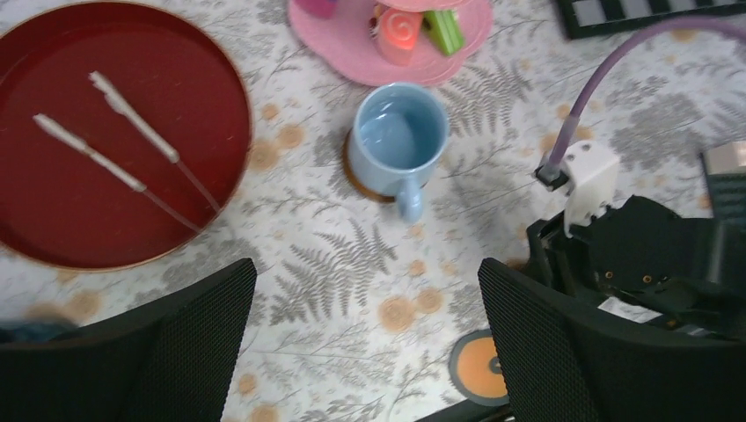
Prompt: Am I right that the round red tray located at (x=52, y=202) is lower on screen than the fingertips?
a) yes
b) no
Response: b

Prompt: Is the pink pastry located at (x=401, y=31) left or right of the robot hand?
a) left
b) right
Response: b

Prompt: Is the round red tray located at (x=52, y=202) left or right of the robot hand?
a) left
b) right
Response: a

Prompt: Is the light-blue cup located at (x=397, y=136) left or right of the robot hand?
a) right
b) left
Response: a

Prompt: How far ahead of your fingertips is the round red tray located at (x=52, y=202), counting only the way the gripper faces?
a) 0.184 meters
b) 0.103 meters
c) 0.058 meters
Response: a

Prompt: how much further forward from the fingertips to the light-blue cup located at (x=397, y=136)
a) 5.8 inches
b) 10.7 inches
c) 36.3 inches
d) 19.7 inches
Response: b

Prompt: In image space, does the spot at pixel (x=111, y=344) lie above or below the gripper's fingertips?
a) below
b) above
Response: a

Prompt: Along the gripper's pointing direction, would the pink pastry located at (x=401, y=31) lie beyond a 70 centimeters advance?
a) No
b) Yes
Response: a

